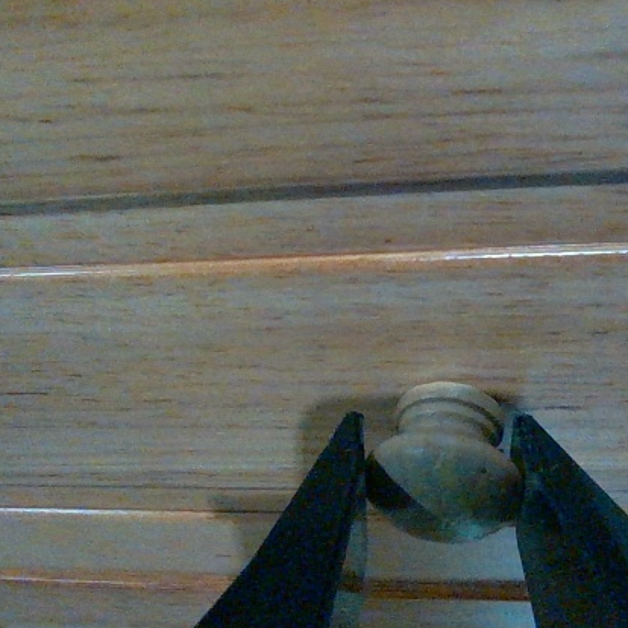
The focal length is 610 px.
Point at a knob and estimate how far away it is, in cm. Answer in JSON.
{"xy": [442, 483], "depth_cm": 8.6}
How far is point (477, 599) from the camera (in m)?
0.149
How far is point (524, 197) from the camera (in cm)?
7.4
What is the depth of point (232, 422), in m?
0.108
